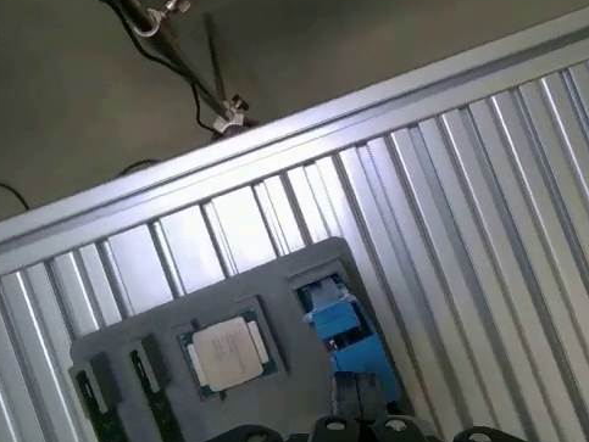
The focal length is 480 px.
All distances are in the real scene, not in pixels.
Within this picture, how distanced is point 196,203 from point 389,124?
0.149 metres

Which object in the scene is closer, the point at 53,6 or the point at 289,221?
the point at 289,221

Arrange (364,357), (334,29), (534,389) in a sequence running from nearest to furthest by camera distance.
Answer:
(364,357) < (534,389) < (334,29)

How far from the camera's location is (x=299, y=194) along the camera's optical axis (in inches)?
13.52

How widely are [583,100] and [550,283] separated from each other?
0.447ft

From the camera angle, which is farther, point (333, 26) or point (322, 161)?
point (333, 26)

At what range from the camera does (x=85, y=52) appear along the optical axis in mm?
1237

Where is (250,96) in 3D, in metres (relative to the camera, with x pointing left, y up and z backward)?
(0.111, 0.317, -1.215)

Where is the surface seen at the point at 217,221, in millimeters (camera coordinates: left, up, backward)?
(54, 0, -345)

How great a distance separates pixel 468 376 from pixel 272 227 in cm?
17.4

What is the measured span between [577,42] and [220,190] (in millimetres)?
289

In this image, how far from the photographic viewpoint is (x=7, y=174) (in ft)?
4.017

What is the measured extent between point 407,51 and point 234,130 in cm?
60.8

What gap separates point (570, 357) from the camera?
332mm

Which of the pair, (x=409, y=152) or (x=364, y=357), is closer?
(x=364, y=357)

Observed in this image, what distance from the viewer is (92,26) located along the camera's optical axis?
123.9cm

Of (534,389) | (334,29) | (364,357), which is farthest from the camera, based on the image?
(334,29)

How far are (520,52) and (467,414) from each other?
0.265 meters

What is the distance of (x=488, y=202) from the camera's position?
0.337 meters

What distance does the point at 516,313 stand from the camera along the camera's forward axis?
0.335m

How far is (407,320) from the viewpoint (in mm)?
337

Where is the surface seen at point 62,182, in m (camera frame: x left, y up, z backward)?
(0.579, 0.098, -1.219)

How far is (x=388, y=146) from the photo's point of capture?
342 millimetres
